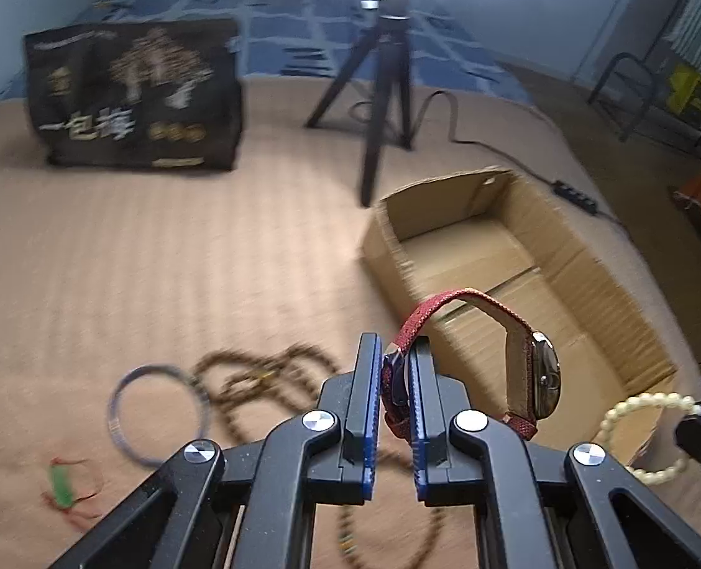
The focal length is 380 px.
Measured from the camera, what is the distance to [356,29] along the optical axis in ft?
2.112

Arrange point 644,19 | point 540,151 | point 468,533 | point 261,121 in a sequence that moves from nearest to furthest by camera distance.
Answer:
point 468,533
point 261,121
point 540,151
point 644,19

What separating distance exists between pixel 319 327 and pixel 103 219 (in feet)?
0.711

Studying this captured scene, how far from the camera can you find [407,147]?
0.419 m

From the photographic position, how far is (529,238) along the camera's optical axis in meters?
0.339

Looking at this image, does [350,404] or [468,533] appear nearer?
[350,404]

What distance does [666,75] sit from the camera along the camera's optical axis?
1.308m

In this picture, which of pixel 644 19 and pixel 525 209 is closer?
pixel 525 209

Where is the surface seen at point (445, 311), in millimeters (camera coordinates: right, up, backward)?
(73, -22, -292)

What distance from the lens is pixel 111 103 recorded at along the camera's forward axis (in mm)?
272

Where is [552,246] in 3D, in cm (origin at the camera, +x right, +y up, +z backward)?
(18.7, 3.3, -32.0)

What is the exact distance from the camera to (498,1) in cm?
126.3

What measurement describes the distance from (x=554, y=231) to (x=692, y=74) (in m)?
2.022

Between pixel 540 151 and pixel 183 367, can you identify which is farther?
pixel 540 151

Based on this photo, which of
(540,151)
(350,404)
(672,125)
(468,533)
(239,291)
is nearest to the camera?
(350,404)

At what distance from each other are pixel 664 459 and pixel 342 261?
0.367 meters

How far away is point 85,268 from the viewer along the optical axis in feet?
0.852

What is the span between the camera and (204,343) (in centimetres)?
25.3

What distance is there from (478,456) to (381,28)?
1.044ft

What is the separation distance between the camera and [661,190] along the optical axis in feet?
4.021

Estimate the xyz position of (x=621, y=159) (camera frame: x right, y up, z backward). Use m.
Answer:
(1.148, 0.514, -1.269)

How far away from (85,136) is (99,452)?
11.04 inches

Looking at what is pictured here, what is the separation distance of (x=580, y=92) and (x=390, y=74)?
1953 mm
